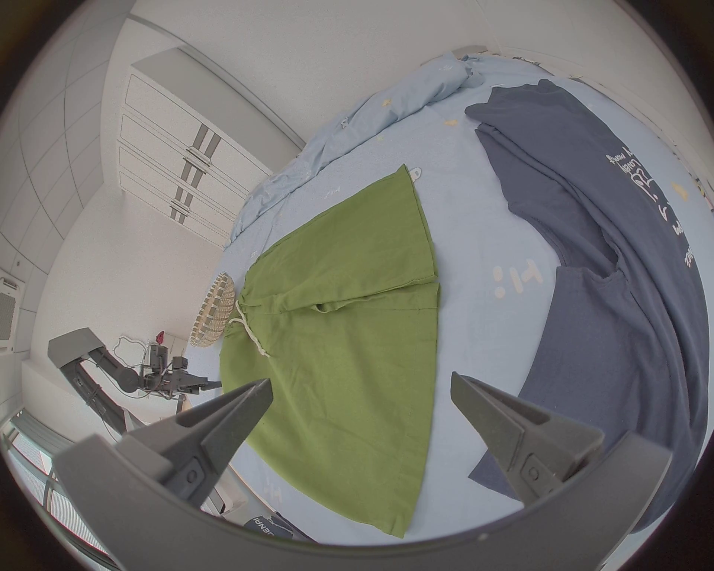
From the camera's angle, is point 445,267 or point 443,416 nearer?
point 443,416

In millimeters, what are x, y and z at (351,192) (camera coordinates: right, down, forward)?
(-12, -211, 411)

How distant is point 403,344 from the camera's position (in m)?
0.19

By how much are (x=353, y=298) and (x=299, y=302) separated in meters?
0.10

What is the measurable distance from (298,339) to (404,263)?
0.625 feet

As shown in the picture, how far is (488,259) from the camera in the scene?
0.18m

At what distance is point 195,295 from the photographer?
2.67m

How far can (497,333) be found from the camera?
14.7 cm

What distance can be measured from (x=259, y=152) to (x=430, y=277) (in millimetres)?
1557

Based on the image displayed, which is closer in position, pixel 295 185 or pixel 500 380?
pixel 500 380

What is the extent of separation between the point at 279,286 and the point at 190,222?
2.35 m

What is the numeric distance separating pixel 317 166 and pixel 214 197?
145.9 cm

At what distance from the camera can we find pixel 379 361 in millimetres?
200

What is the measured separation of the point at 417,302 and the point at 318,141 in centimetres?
80.4

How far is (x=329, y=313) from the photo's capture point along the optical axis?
10.69 inches

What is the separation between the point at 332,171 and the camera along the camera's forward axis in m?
0.55

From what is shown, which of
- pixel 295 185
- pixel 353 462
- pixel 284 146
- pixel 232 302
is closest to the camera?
pixel 353 462

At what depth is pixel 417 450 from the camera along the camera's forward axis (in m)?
0.14

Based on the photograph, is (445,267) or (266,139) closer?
(445,267)

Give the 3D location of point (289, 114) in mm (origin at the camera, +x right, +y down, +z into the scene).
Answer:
(-551, -1407, 1206)

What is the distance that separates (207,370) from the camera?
0.53 metres

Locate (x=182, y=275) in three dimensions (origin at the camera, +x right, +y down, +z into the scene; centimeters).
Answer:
(-285.7, -17.0, 248.4)

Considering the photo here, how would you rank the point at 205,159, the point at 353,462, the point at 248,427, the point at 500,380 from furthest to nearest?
the point at 205,159 → the point at 353,462 → the point at 500,380 → the point at 248,427
